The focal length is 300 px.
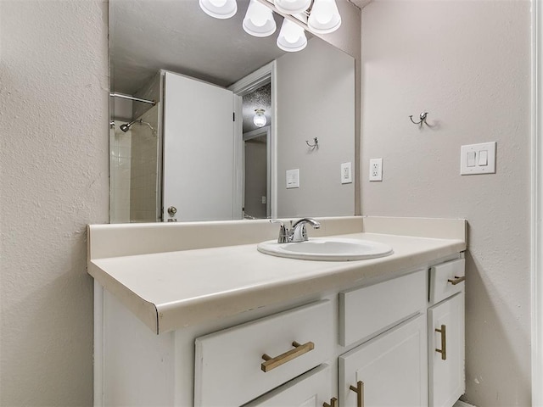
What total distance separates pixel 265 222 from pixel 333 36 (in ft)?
3.25

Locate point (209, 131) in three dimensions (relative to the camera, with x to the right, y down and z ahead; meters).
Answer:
(-0.22, -0.25, 1.06)

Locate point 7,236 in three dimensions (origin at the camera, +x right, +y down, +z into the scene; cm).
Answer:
(-61, 8, 71)

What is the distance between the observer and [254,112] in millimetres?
1195

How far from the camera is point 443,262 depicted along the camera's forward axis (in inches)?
42.6

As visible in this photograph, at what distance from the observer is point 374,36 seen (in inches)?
60.2

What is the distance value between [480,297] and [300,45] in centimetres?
127

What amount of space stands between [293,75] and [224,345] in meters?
1.16

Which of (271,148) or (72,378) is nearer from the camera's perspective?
(72,378)

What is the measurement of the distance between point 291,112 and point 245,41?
1.11ft

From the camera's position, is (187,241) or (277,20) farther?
(277,20)

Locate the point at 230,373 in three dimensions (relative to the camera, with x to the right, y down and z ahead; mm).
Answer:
(-67, 278, 497)

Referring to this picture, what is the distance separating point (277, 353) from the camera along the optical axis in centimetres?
56

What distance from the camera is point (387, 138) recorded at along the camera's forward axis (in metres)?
1.45

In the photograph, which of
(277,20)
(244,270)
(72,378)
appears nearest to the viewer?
(244,270)

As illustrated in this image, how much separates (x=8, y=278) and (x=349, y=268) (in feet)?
2.59

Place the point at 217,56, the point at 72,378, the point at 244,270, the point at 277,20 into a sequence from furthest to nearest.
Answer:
1. the point at 277,20
2. the point at 217,56
3. the point at 72,378
4. the point at 244,270

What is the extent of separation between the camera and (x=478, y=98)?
1.16m

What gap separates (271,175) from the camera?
1.27m

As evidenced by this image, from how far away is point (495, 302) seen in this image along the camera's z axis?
112cm

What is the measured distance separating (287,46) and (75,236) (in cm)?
108

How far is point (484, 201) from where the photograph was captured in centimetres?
114

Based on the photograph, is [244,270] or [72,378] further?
[72,378]
